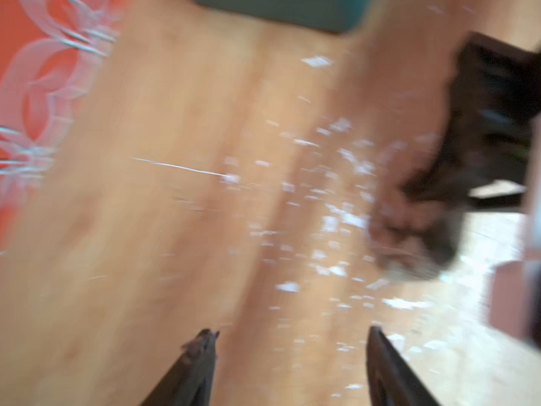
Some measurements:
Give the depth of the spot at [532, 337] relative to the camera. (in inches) It's roughly 3.5 inches from the lens.
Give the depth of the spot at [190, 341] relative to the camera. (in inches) It's roughly 11.4 inches from the lens.
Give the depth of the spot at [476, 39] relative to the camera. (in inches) It's roughly 5.0 inches from the lens.
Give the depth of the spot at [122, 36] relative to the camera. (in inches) It's roughly 18.5 inches from the lens.
